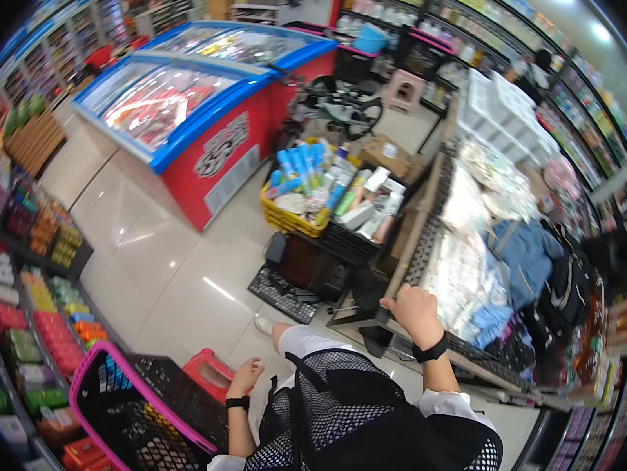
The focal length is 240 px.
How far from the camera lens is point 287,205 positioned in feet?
4.309

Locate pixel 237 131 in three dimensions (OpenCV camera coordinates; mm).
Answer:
(-411, -566, 1175)

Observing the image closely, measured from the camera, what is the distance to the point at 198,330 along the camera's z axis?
1508 mm

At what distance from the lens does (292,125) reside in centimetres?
135.1

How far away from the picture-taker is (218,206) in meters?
1.427

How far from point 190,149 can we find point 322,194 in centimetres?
73.8

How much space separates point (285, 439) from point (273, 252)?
1034 mm

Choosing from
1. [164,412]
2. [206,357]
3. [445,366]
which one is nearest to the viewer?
[445,366]

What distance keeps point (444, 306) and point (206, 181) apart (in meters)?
1.213

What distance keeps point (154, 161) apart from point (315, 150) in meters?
0.844

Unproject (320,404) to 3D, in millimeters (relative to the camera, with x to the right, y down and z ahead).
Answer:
(10, 263, 307)

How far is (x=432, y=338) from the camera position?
30.8cm

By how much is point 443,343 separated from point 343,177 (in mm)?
1185

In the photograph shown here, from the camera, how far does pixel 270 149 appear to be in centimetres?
155.7

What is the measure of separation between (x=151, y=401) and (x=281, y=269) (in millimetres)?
924

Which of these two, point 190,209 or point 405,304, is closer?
point 405,304

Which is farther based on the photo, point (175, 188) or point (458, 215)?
point (175, 188)

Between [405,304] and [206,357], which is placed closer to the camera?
[405,304]

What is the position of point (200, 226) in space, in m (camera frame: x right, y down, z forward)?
(-0.689, -0.057, 1.359)

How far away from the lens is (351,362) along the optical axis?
0.485 m

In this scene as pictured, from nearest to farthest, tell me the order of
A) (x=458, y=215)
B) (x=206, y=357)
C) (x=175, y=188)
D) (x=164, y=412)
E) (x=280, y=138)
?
(x=164, y=412) < (x=458, y=215) < (x=175, y=188) < (x=206, y=357) < (x=280, y=138)

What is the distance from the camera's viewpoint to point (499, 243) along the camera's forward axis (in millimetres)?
512

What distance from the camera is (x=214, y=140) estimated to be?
1.058m
